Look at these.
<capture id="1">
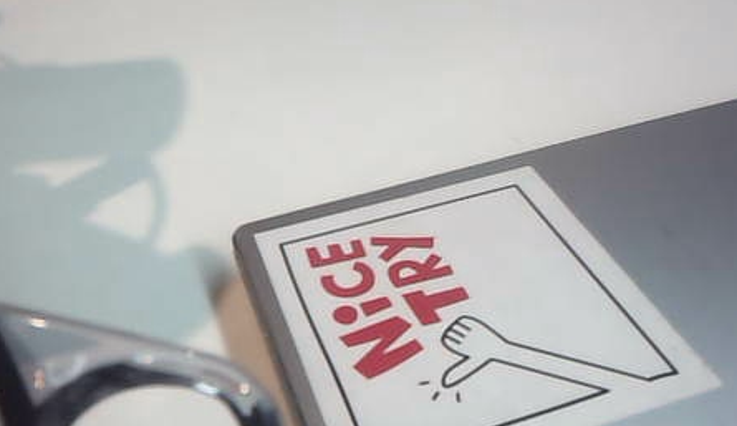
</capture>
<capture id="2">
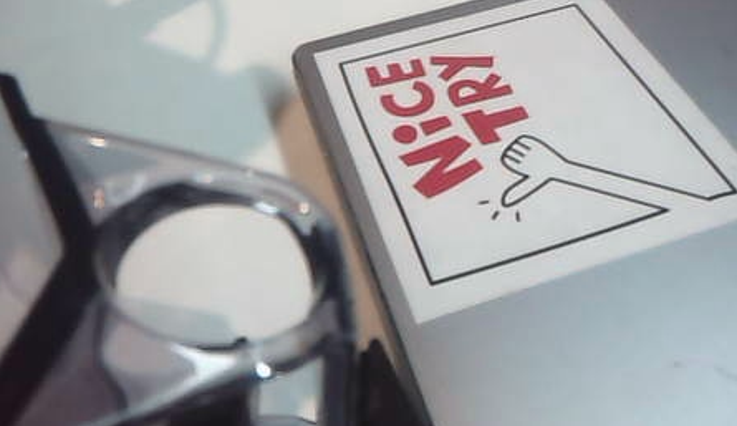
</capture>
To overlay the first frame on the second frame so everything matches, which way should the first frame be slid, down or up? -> up
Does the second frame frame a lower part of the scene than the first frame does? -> yes
